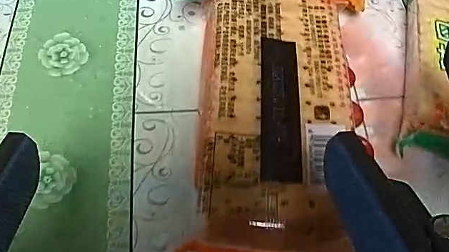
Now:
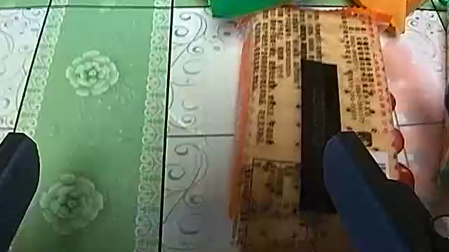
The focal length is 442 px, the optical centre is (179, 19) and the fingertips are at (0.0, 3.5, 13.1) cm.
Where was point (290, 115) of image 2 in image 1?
[250, 90]
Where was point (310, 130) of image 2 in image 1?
[270, 105]
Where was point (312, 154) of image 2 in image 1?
[271, 127]
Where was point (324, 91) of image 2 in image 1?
[284, 67]
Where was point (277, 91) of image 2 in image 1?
[238, 68]
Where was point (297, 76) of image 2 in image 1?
[257, 53]
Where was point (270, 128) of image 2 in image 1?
[231, 102]
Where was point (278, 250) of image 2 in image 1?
[242, 217]
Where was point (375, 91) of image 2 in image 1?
[332, 66]
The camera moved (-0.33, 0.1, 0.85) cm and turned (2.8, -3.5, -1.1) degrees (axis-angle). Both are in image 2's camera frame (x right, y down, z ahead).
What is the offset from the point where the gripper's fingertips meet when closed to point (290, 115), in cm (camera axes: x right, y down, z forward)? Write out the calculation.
Same point in image 1: (250, 90)
Lens distortion: too large to triangulate
Depth by eye ~ 14.4 cm
Right of the camera = (x - centre x) * depth / focal length = (290 - 179) * 14.4 / 442 = 3.6 cm
Down from the camera = (y - centre y) * depth / focal length = (115 - 19) * 14.4 / 442 = 3.1 cm
From the fingertips = (right, down, depth) - fingertips = (3.6, 3.1, 14.4) - (0.0, 3.5, 13.1) = (3.6, -0.4, 1.3) cm
Would the fingertips close on that exact spot? maybe
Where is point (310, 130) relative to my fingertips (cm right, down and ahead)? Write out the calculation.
Same point in image 1: (270, 105)
Lens distortion: too large to triangulate
Depth by eye ~ 13.8 cm
Right of the camera ~ 4.3 cm
Down from the camera ~ 3.7 cm
From the fingertips = (right, down, depth) - fingertips = (4.3, 3.7, 13.8) - (0.0, 3.5, 13.1) = (4.3, 0.2, 0.7) cm
Would the fingertips close on that exact spot? maybe
